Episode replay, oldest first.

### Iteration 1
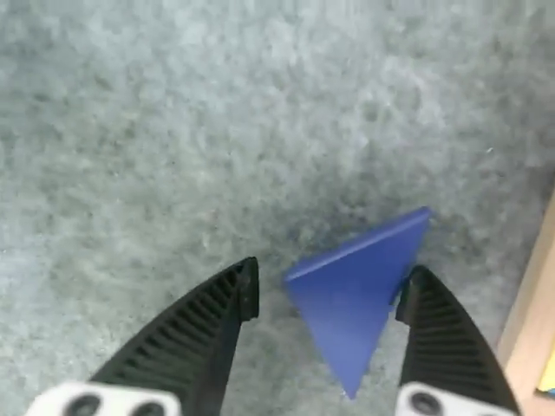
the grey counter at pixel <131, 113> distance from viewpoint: 12.6 cm.
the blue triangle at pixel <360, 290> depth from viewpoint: 12.4 cm.

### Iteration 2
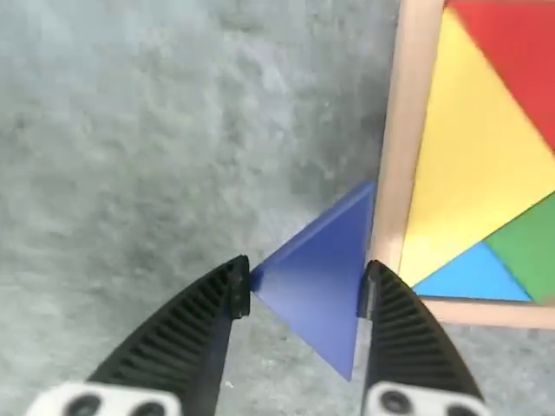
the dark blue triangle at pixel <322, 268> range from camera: 12.0 cm.
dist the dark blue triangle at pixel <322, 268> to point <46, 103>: 11.2 cm.
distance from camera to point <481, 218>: 13.9 cm.
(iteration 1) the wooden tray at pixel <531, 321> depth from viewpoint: 11.2 cm.

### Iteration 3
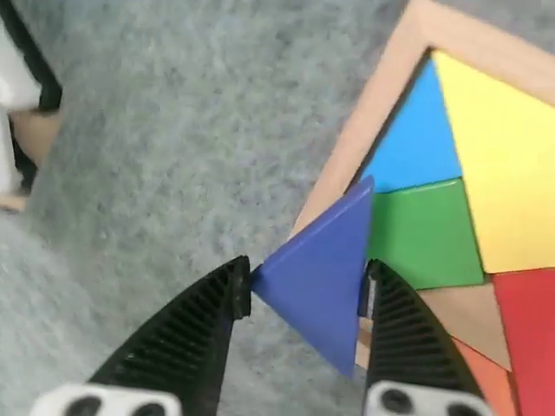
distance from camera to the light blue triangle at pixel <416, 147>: 12.2 cm.
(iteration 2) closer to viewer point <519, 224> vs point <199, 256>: Point <519, 224>.
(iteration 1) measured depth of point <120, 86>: 12.4 cm.
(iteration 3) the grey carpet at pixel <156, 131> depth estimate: 16.3 cm.
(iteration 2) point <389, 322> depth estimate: 10.0 cm.
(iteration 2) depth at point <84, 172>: 14.8 cm.
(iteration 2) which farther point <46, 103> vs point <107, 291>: Point <107, 291>.
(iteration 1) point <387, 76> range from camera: 10.9 cm.
